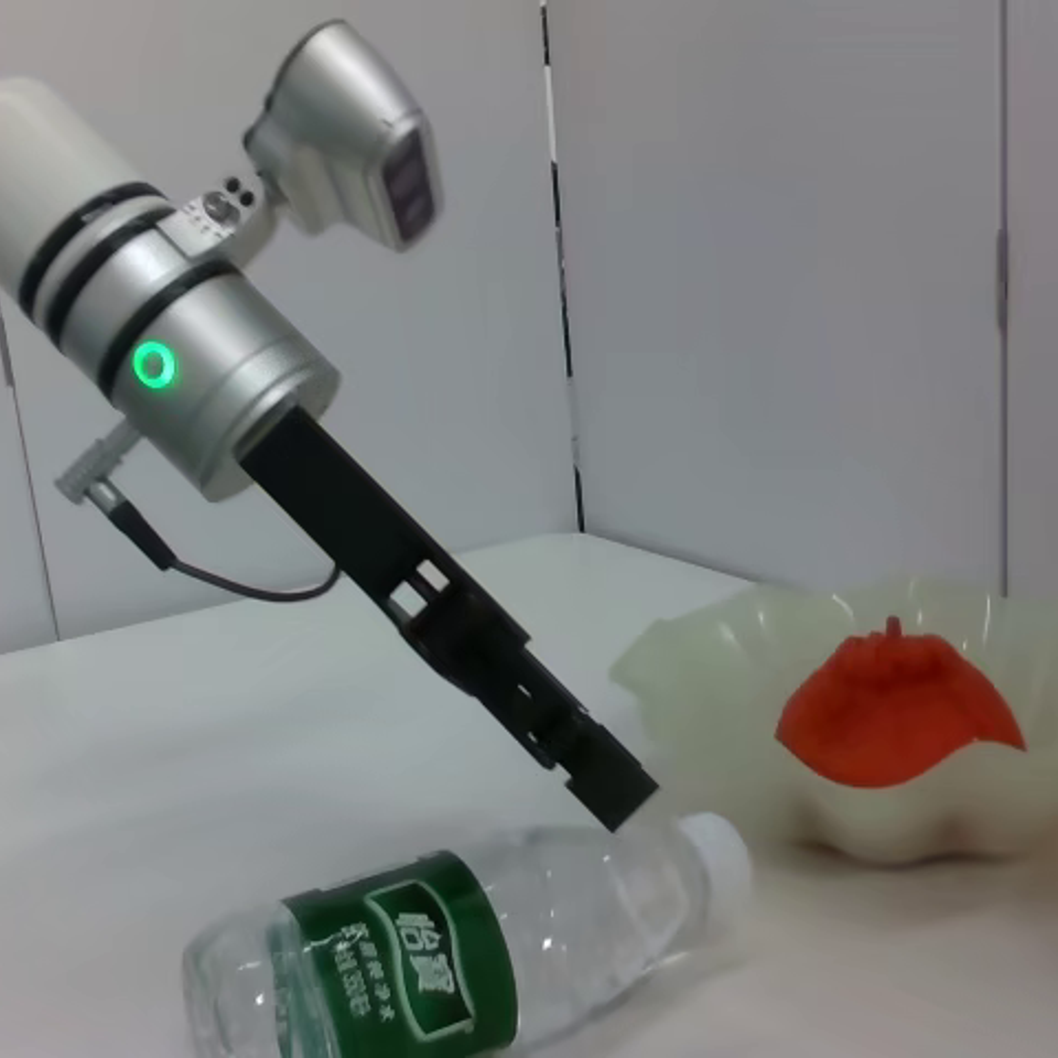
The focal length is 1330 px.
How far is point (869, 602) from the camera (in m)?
0.634
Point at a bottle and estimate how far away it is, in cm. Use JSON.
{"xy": [490, 946], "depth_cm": 37.6}
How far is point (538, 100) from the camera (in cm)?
95.3
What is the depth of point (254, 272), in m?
0.897
